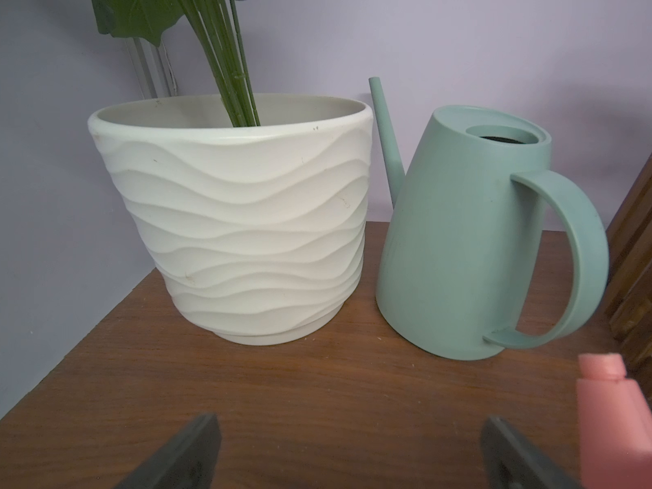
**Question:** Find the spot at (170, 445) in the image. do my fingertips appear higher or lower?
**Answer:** Higher.

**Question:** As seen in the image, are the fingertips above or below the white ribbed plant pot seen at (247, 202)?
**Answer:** Below.

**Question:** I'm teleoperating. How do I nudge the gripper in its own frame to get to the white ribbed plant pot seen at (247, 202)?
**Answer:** Left 2.4 inches, up 1.7 inches, forward 4.2 inches.

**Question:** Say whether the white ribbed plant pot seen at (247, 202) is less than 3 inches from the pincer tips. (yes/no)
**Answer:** No.

